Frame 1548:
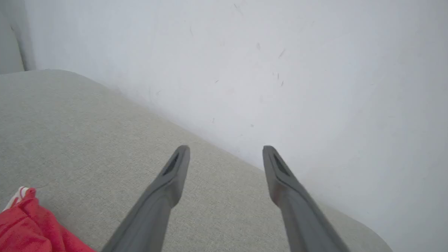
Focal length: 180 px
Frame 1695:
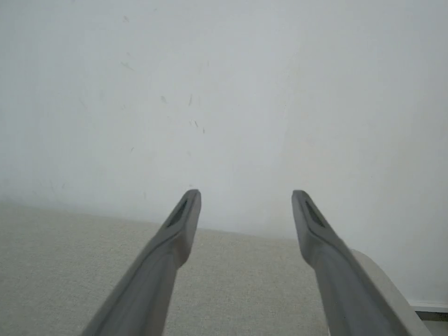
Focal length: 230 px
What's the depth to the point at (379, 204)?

I'd say 22.3 in.

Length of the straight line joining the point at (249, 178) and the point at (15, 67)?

Best guess: 24.9 in.

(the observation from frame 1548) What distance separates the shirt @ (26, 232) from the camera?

About 6.8 in from the camera.

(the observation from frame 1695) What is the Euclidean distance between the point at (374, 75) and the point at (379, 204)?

Around 12.6 in.

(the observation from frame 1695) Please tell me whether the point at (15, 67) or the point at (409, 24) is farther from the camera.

The more distant is the point at (15, 67).

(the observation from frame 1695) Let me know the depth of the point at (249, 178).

Close to 23.6 in.

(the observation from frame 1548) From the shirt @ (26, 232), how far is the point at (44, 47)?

They're about 44.4 in apart.

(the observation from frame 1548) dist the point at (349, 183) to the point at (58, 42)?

50.8 in or so.

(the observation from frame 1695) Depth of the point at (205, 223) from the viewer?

It's about 25.4 in away.

